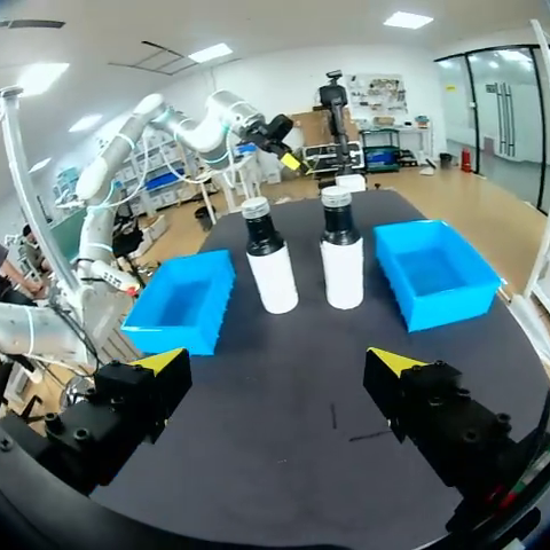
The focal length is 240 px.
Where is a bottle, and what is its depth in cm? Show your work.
Position in the image: (267, 251)
Endpoints: (248, 261), (287, 250)
Size in the image = √((287 - 248)² + (261 - 250)²) = 41 px
Actual size ≈ 6.1 cm
Distance = focal length · actual size / size in the image = 240 · 6.1 / 41 = 35.7 cm
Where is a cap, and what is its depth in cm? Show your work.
Position in the image: (336, 197)
Endpoints: (322, 196), (351, 196)
Size in the image = 351 - 322 = 29 px
Actual size ≈ 3.9 cm
Distance = focal length · actual size / size in the image = 240 · 3.9 / 29 = 32.3 cm
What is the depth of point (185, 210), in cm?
381.3
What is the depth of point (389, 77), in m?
3.159
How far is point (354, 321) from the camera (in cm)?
37.5
